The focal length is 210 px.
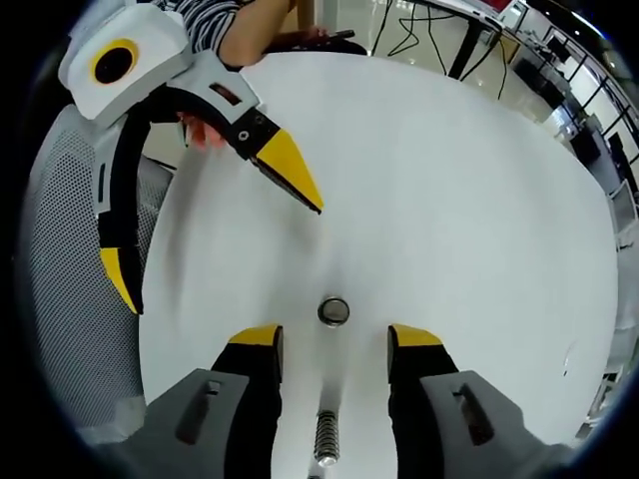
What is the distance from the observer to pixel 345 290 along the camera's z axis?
15.3cm

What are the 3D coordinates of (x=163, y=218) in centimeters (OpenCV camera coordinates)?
(-17.2, -2.0, 17.3)

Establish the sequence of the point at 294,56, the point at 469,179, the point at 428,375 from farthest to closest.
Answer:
the point at 294,56 → the point at 469,179 → the point at 428,375

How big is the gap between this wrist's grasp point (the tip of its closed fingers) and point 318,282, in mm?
41

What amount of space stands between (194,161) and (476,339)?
1.108 feet

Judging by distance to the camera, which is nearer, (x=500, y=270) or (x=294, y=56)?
(x=500, y=270)

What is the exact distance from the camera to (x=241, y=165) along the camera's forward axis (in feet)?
0.61

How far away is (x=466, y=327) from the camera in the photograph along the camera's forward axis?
141 mm

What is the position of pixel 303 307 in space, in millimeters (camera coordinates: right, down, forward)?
(-18, 52, 149)

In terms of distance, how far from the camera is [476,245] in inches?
6.41

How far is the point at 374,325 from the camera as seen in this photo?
0.14 metres

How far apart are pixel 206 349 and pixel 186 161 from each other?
0.655ft

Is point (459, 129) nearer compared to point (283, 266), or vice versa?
point (283, 266)

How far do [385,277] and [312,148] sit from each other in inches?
5.33

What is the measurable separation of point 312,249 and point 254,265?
48 mm

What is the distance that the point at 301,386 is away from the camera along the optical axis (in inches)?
5.13

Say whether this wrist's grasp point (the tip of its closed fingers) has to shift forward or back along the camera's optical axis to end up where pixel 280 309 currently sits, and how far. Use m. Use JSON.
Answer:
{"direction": "forward", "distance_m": 0.023}

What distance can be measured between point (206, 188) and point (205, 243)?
0.06m

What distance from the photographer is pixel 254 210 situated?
172mm

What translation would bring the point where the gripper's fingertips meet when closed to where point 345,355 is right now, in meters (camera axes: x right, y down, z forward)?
(0.010, 0.026, 0.013)

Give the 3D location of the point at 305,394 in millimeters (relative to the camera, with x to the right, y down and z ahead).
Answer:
(-17, 121, 128)

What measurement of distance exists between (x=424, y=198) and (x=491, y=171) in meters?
0.12

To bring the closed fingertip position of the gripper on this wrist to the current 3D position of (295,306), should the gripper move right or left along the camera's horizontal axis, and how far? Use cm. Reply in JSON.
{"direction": "left", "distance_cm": 2.8}

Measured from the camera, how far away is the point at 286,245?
0.16 m

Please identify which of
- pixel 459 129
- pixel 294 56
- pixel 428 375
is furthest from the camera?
pixel 294 56

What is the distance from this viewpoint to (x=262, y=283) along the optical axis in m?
0.15

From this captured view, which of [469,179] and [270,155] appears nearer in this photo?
[270,155]
